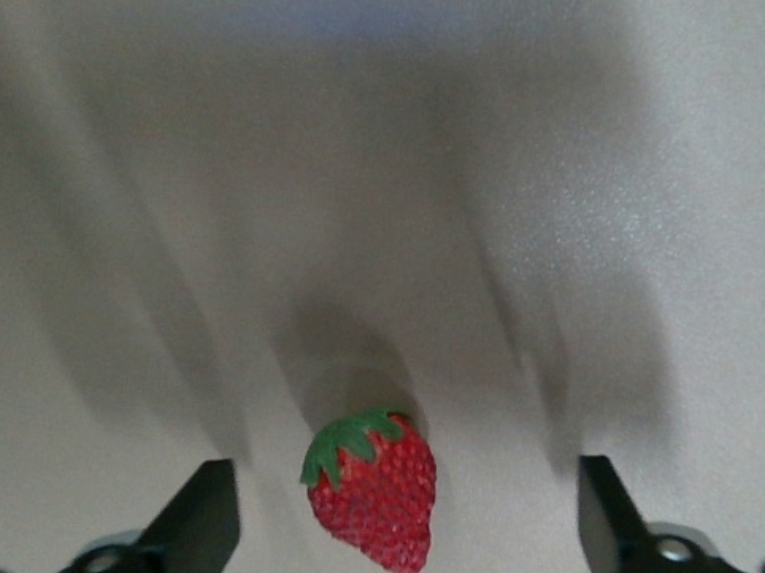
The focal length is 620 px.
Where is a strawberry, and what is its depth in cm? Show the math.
Position in the image: (370, 465)
Opposite edges: (361, 549), (375, 410)
Span in the image = √((375 - 361)² + (549 - 410)²) = 140 px
Physical span ≈ 3.2 cm
Depth = focal length · physical span / span in the image = 620 · 3.2 / 140 = 14.2 cm
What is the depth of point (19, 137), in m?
0.14
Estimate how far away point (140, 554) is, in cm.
10.9
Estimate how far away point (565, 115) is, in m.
0.13
